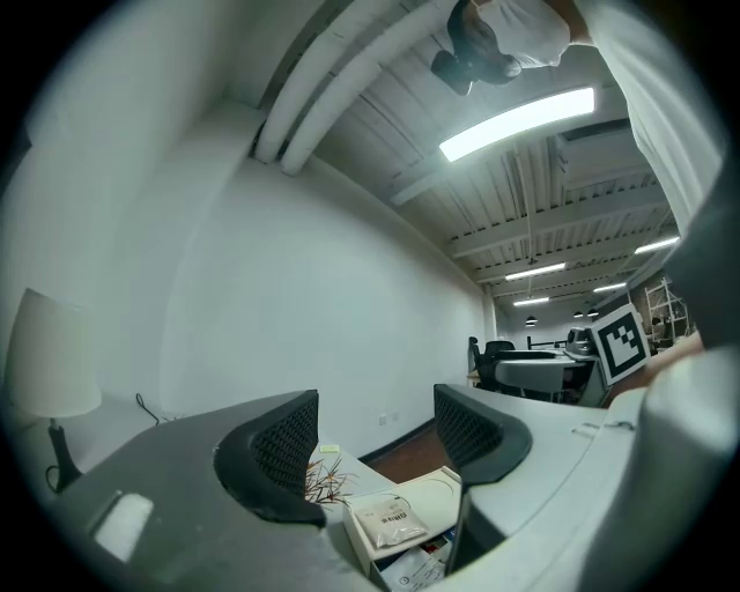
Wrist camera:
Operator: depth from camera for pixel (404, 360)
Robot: Depth: 173.6 cm.
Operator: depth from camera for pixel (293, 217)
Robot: Depth: 115.9 cm.
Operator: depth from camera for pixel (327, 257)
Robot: Depth: 131.3 cm.
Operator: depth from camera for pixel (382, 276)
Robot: Depth: 170.6 cm.
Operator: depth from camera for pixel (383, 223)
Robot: Depth: 188.2 cm.
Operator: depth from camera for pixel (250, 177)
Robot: Depth: 95.4 cm.
